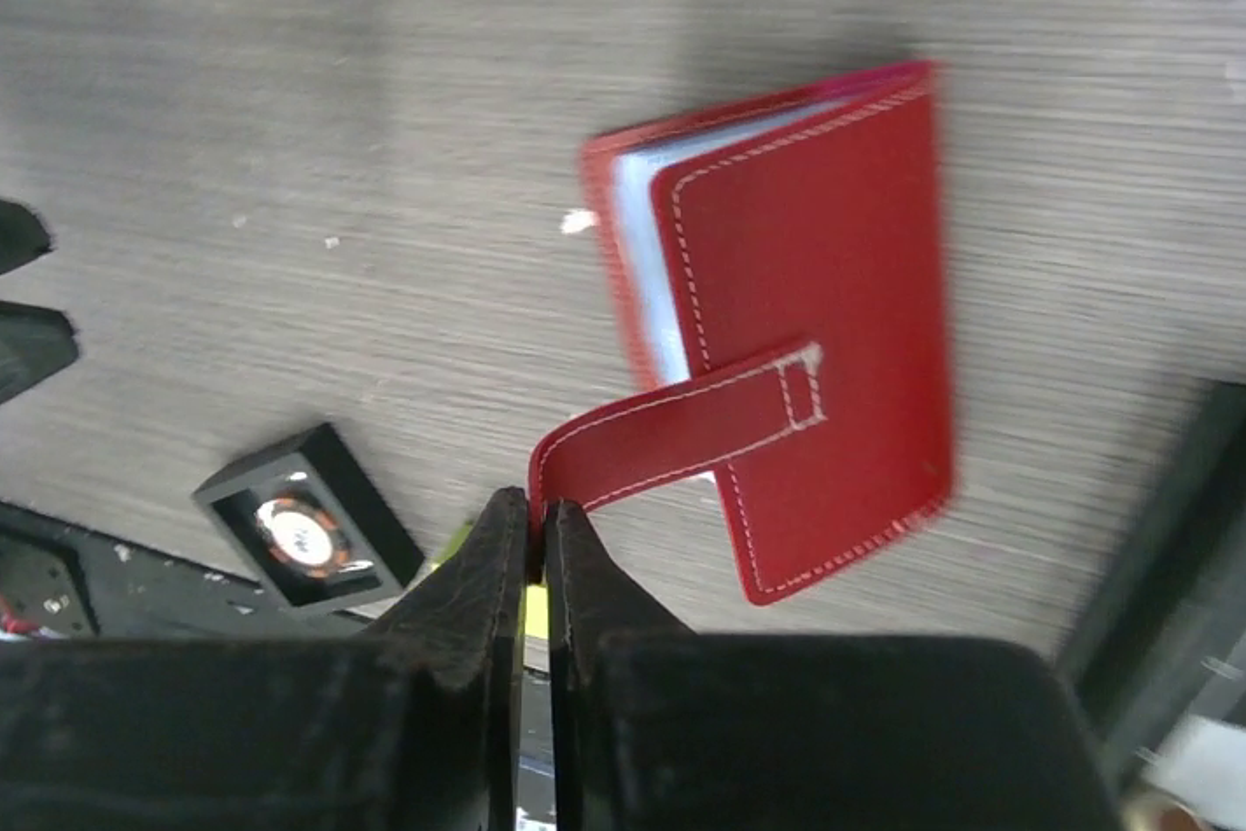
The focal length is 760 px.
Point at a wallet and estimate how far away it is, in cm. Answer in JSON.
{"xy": [763, 196], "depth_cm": 15.2}
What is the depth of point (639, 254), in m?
0.19
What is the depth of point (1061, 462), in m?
0.20
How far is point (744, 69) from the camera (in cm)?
17.6
